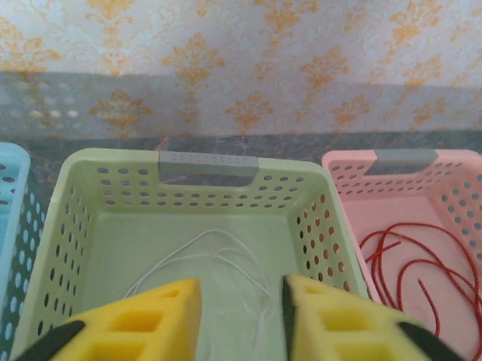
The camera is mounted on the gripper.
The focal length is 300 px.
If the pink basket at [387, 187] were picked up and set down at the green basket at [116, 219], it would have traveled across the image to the left.
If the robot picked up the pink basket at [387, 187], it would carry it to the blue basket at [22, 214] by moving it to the left in the frame.
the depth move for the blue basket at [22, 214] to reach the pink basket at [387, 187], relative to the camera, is farther
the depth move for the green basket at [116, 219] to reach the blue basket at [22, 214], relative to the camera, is closer
